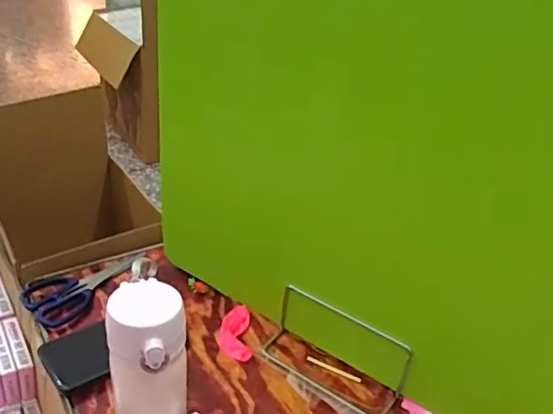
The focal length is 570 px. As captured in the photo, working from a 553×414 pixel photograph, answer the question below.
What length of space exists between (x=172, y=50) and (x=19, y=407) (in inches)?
19.72

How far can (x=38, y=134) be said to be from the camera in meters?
1.178

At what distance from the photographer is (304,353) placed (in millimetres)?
680

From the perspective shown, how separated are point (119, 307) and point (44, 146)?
2.861ft

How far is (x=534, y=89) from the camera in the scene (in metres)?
0.622

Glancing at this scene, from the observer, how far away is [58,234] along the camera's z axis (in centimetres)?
129.1

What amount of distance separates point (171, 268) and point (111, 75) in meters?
1.733

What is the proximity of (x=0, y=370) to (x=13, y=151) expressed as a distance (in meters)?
0.596

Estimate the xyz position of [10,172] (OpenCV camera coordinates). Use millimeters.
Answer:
(-564, -74, 1135)

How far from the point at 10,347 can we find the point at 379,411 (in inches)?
18.33

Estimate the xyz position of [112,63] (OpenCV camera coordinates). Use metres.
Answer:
(-0.679, -0.584, 2.288)

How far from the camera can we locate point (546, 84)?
2.016 feet

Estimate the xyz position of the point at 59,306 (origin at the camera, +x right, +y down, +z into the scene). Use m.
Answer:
(-0.281, 0.129, 0.695)

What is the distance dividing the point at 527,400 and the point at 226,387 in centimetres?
30.9

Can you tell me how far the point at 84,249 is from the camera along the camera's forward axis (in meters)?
0.782

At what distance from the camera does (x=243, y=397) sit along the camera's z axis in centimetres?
61.4

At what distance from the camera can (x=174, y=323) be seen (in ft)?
1.480

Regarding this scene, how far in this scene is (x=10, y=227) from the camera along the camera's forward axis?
117.4 centimetres
